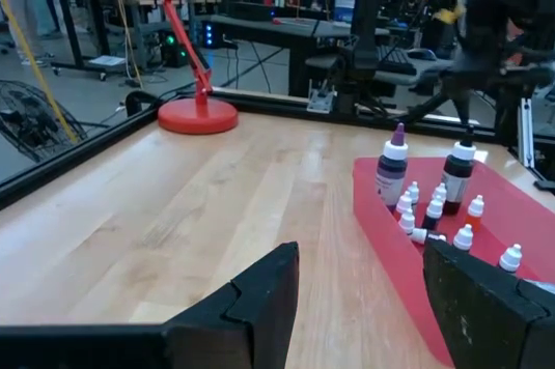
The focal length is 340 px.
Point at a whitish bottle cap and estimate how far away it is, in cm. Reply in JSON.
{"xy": [509, 259], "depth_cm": 29.5}
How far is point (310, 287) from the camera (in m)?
0.324
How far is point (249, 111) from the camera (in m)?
0.752
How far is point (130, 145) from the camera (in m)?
0.541
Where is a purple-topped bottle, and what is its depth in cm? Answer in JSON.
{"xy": [392, 162], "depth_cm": 39.8}
